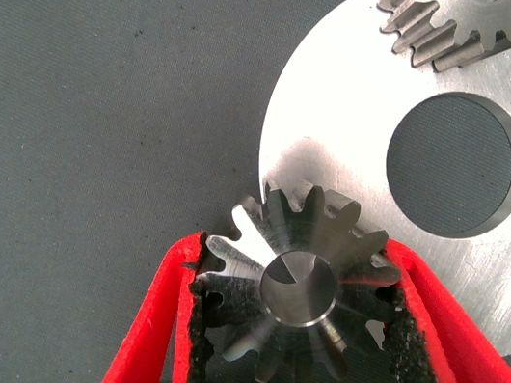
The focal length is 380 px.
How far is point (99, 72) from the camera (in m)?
0.134
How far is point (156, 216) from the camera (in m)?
0.135
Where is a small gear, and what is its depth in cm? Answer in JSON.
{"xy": [298, 284], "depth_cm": 7.8}
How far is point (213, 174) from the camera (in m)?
0.135
